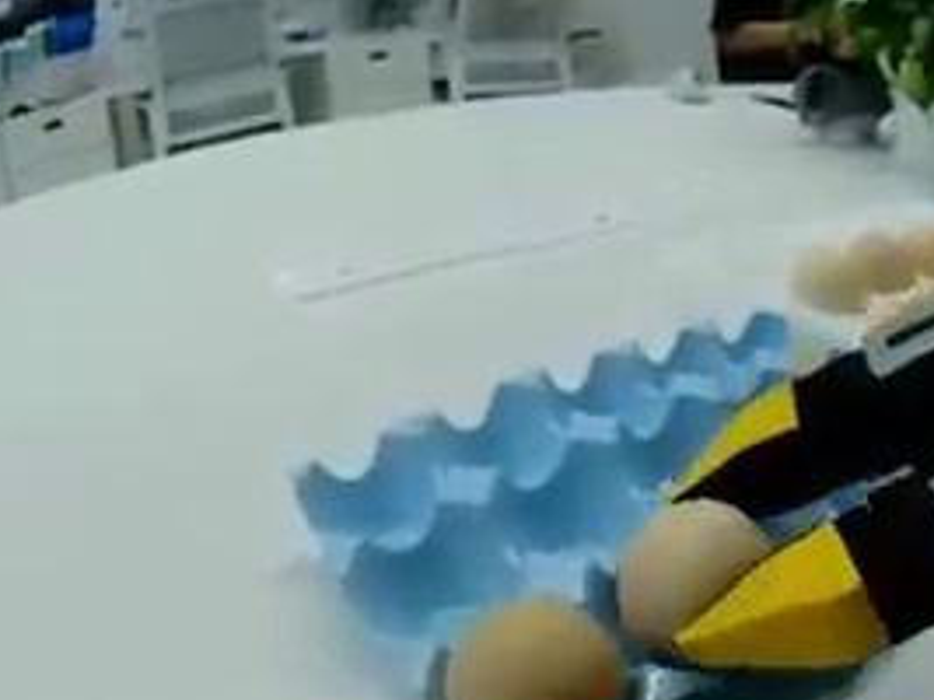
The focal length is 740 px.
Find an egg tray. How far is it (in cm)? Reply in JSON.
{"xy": [512, 505], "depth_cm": 23.4}
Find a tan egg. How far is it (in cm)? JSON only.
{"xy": [536, 677], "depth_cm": 15.1}
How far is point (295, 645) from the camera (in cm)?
22.3
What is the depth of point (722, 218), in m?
0.570
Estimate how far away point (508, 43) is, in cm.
257.1
